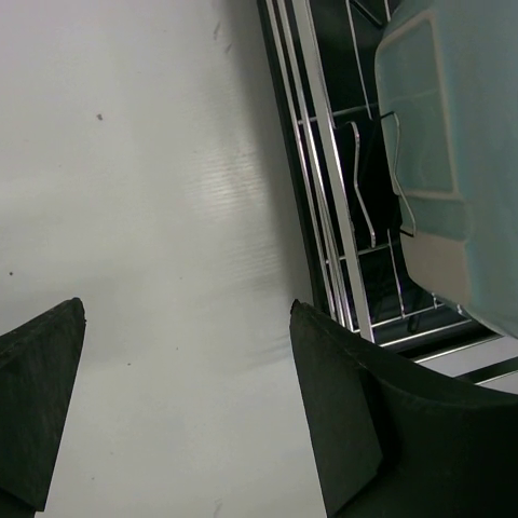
<question>Would a 0.52 metres advance of the TCP along its approach vector fall short of the dish rack at x=335, y=32? Return JSON.</question>
<answer>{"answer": false}</answer>
<question>Test item: indicate whether the dish rack at x=335, y=32 is located left or right of the gripper. Return JSON.</question>
<answer>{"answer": "right"}</answer>
